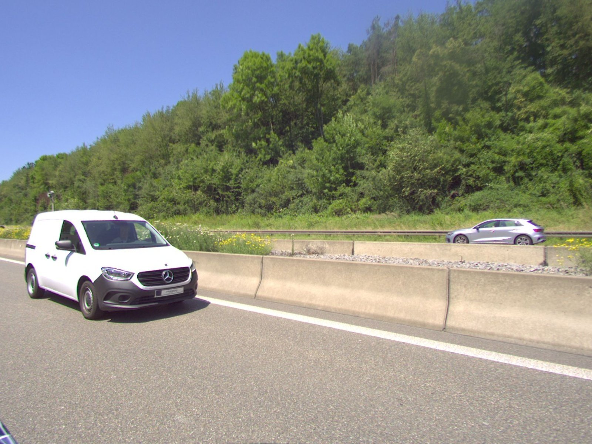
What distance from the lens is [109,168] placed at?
7398 centimetres

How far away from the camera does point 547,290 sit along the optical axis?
4.67 metres

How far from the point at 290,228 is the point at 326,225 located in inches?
138

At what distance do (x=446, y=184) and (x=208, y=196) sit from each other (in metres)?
30.7

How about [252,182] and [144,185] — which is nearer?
[252,182]

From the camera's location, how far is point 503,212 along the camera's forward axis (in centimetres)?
2798

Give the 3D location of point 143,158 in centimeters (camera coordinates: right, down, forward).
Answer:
(-3229, -1311, 7551)

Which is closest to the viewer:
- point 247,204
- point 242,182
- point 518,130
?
point 518,130

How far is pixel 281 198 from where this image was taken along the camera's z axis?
134 feet

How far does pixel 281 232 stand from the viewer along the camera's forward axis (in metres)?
31.1

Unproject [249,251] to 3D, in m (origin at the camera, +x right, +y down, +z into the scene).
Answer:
(-1.00, 0.63, 7.91)

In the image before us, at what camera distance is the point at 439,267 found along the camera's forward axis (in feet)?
21.1

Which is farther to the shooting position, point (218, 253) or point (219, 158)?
point (219, 158)

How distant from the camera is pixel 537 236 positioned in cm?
1772

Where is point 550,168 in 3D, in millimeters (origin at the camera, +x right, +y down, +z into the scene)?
(18680, -3844, 28802)

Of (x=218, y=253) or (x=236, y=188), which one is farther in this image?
(x=236, y=188)

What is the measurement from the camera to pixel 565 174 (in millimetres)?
28065

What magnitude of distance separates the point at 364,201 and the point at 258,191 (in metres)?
13.8

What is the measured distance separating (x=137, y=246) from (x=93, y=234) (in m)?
1.60

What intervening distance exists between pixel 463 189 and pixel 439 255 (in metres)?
26.5

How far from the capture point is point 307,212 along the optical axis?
38.7 meters

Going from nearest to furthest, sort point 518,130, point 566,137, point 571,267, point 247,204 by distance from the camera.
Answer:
point 571,267 → point 566,137 → point 518,130 → point 247,204

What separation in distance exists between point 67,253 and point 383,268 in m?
5.51
